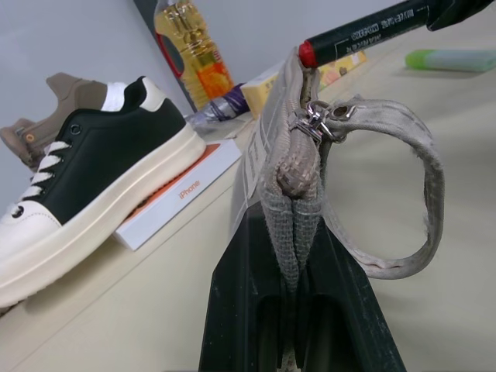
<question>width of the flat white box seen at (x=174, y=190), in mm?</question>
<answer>About 30 millimetres.</answer>
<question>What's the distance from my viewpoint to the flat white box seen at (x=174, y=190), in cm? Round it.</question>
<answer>Around 33 centimetres.</answer>
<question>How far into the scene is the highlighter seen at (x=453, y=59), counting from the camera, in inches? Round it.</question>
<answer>It's about 13 inches away.</answer>
